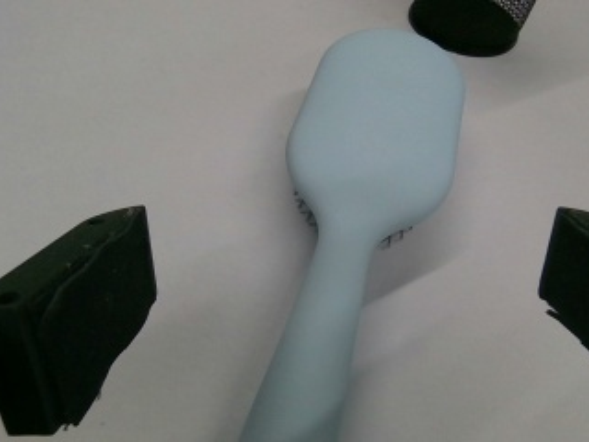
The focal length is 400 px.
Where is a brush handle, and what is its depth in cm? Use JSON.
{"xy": [299, 402], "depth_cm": 11.6}
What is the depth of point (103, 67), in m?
0.23
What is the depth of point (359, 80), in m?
0.18
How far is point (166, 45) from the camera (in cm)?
25.1
